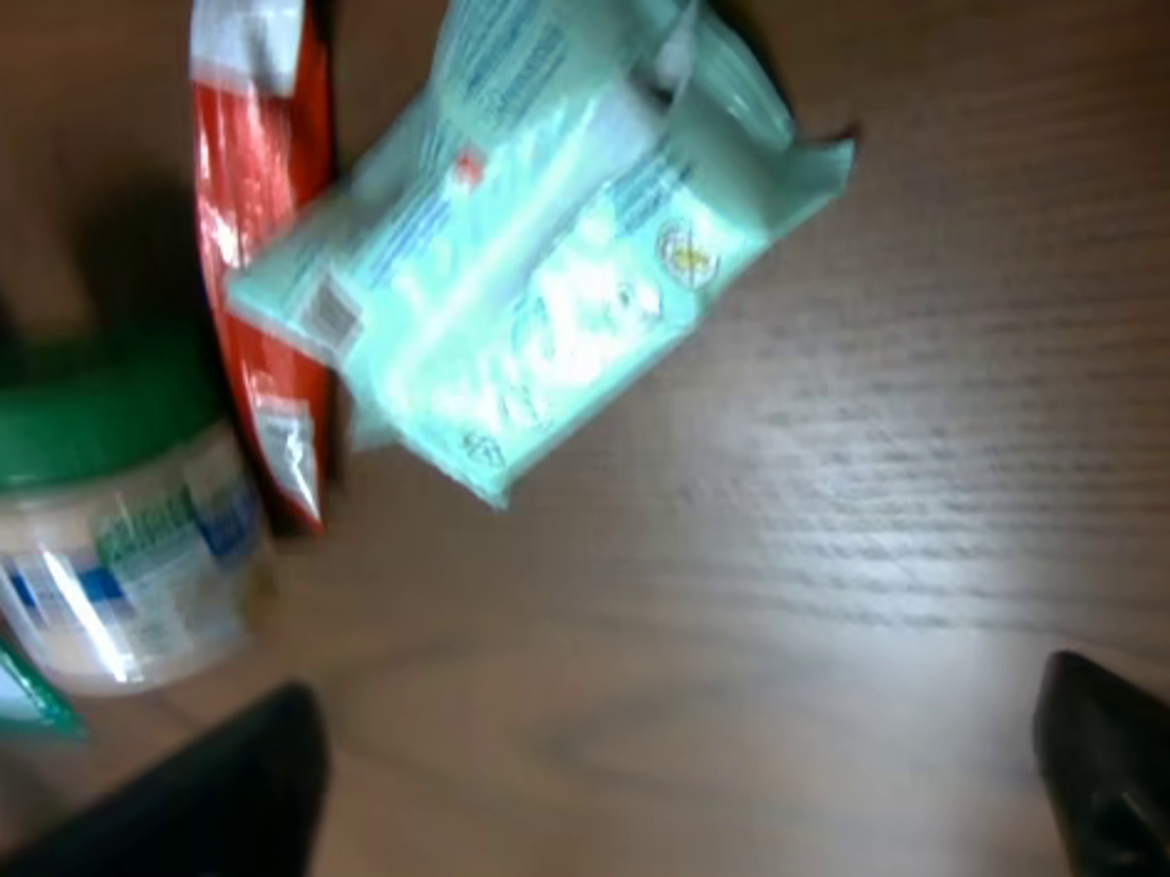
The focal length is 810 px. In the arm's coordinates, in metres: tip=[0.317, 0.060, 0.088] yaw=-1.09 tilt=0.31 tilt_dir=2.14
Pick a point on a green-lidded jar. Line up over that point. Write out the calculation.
Green-lidded jar: at (70, 434)
Going straight down, the gripper lands at: (800, 410)
Gap right in the picture: about -0.156 m
Gap up in the picture: about -0.005 m
Picture right, in the arm's axes = (cos(yaw), sin(yaw)) = (cos(-1.09), sin(-1.09)) = (0.462, -0.887)
Picture up, in the arm's axes = (-sin(yaw), cos(yaw)) = (0.887, 0.462)
Move = gap right * picture right + gap up * picture up = -0.156 * (0.462, -0.887) + (-0.005) * (0.887, 0.462) = (-0.077, 0.136) m
Goal = tip + move = (0.317, 0.060) + (-0.077, 0.136) = (0.240, 0.196) m
Distance to move = sqrt((-0.077)^2 + 0.136^2) = 0.156 m
Lined up before moving (within 0.02 m)? 0.156 >= 0.02, so no
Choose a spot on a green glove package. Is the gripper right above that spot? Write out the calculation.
Green glove package: at (588, 174)
Going straight down, the gripper lands at: (800, 410)
Gap right in the picture: about -0.036 m
Gap up in the picture: about 0.054 m
Picture right, in the arm's axes = (cos(yaw), sin(yaw)) = (cos(-1.09), sin(-1.09)) = (0.462, -0.887)
Picture up, in the arm's axes = (-sin(yaw), cos(yaw)) = (0.887, 0.462)
Move = gap right * picture right + gap up * picture up = -0.036 * (0.462, -0.887) + 0.054 * (0.887, 0.462) = (0.031, 0.057) m
Goal = tip + move = (0.317, 0.060) + (0.031, 0.057) = (0.348, 0.117) m
Distance to move = sqrt(0.031^2 + 0.057^2) = 0.065 m
Lined up (within 0.02 m)? 0.065 >= 0.02, so no
